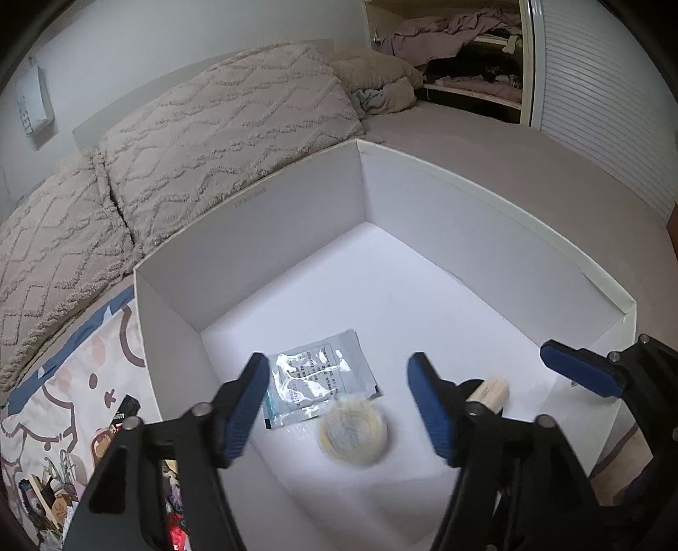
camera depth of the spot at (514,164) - 45.9 cm.
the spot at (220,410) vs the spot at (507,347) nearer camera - The spot at (220,410).
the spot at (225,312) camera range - 27.7 cm.
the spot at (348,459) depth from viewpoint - 16.0 cm.
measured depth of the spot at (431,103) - 86.6 cm.
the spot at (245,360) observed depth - 23.8 cm.
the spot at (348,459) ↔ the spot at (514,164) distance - 66.3 cm.
